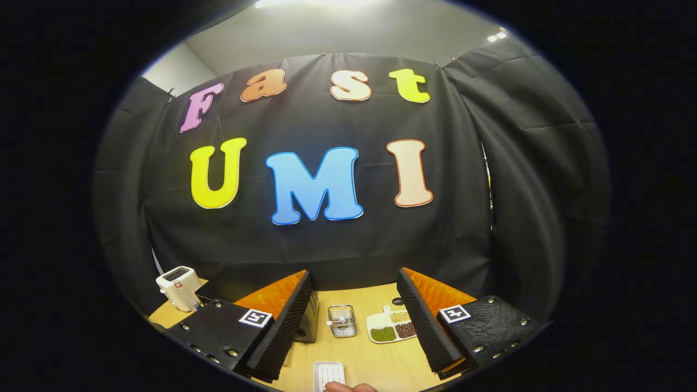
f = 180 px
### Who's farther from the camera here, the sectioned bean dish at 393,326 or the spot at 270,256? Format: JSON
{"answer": "spot at 270,256"}

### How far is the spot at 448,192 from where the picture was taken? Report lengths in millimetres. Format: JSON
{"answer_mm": 679}

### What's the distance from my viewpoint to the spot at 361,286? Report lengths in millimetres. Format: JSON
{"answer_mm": 652}

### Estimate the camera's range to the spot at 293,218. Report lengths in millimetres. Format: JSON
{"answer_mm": 631}

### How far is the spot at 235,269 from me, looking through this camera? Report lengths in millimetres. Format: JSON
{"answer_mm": 580}

